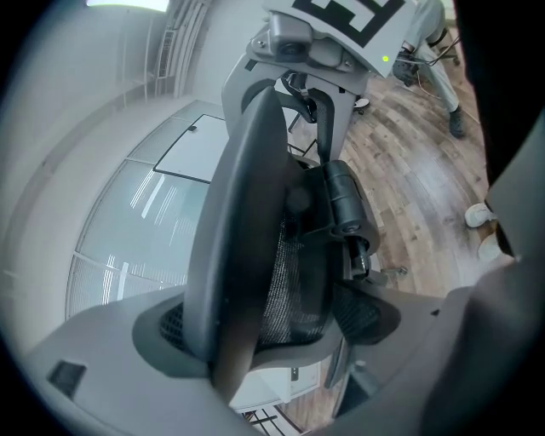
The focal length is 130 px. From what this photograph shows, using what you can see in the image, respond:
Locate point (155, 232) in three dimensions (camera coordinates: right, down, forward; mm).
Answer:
(-952, 111, 823)

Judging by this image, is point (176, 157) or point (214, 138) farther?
point (214, 138)

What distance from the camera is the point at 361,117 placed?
1071 mm

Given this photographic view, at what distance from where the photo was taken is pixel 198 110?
5.563 ft

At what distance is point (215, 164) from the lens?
39.14 inches

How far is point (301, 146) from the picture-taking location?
214.1 centimetres

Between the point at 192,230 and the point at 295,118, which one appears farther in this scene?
the point at 295,118

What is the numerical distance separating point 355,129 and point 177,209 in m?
2.021

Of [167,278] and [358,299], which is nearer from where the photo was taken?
[358,299]

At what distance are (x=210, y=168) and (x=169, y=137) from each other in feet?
3.453

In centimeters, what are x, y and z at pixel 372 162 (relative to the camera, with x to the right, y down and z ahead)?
(91.7, -52.0, 95.8)

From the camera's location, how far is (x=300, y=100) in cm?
109.9

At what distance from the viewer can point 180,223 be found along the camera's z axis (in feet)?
3.122

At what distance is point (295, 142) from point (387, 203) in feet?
7.274

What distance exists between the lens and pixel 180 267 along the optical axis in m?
0.821

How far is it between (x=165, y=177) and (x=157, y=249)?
28.01 inches

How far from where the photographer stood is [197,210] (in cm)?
106.8

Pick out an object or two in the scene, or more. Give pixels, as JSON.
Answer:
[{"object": "mesh backrest", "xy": [289, 282]}]
